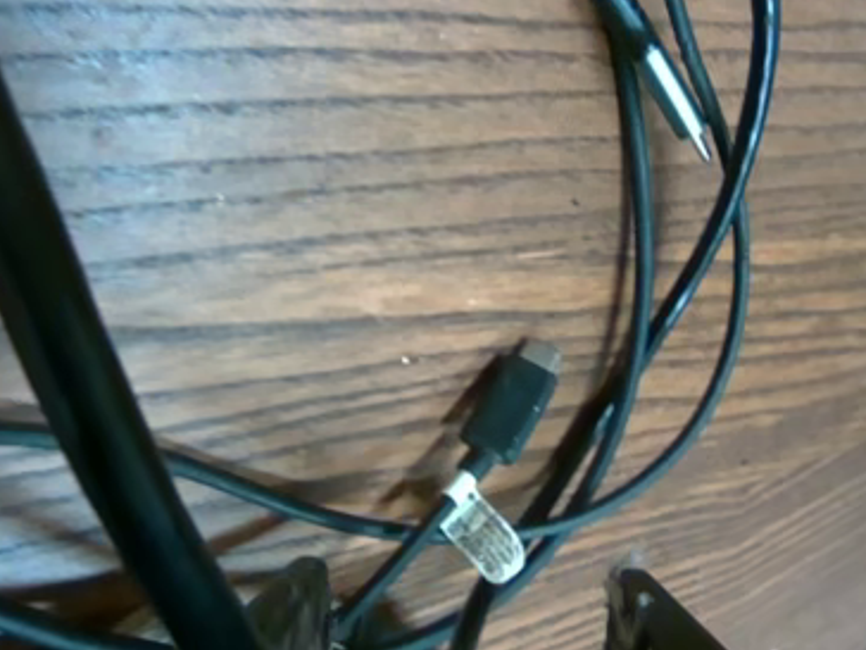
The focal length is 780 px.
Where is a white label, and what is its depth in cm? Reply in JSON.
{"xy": [474, 527], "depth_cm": 15.6}
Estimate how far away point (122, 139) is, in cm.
11.2
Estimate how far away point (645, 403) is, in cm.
19.3
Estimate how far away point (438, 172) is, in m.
0.144
